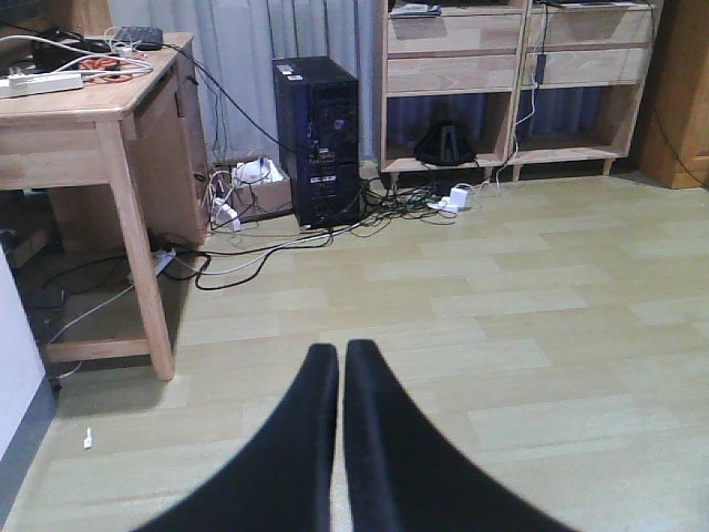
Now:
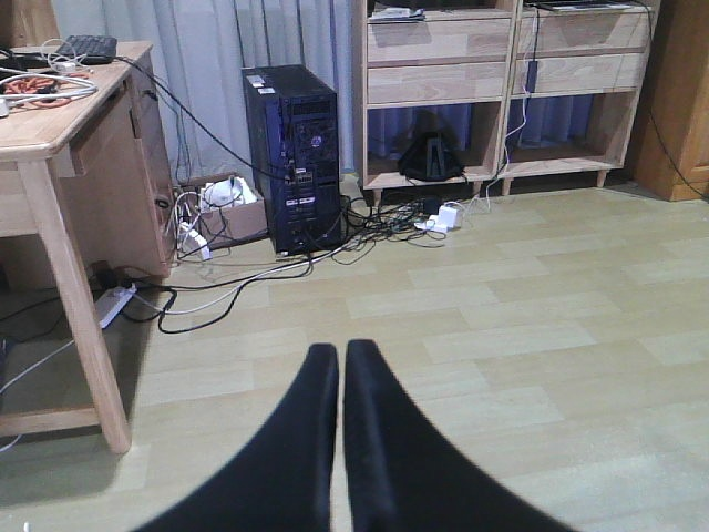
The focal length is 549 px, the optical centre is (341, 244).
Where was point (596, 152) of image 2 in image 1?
[603, 142]
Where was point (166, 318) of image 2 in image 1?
[202, 277]
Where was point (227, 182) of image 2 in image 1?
[257, 162]
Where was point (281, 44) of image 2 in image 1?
[309, 39]
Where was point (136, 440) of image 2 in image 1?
[179, 371]
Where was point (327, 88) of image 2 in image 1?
[349, 75]
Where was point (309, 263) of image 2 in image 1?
[329, 235]
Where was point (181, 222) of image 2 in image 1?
[214, 197]
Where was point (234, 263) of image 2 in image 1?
[261, 234]
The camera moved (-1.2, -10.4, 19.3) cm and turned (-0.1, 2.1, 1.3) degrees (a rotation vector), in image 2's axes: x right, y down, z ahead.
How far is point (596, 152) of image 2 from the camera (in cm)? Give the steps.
Match in image 1: (603, 142)
Lens distortion: small
Without the rotation = (603, 142) rotated by (0.1, -2.1, -1.3) degrees = (576, 137)
Parallax in x = 576 - 596 = -20 px
Pixels from centre = 576 - 341 = 235 px
Depth = (focal length * move right - pixels from centre * move ahead) / parallax = (549 * (-1.2) - 235 * 19.3) / (-20) = (-658.8 - 4535.5) / (-20) = -5194.3 / (-20) = 259.7 cm
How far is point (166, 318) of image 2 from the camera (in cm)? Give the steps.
Match in image 1: (202, 277)
Lens distortion: small
Without the rotation = (202, 277) rotated by (0.1, -2.1, -1.3) degrees = (181, 280)
Parallax in y = 280 - 318 = -38 px
Pixels from centre = 280 - 244 = 36 px
Depth = (focal length * move down - pixels from centre * move ahead) / parallax = (549 * (-10.4) - 36 * 19.3) / (-38) = (-5709.6 - 694.8) / (-38) = -6404.4 / (-38) = 168.5 cm
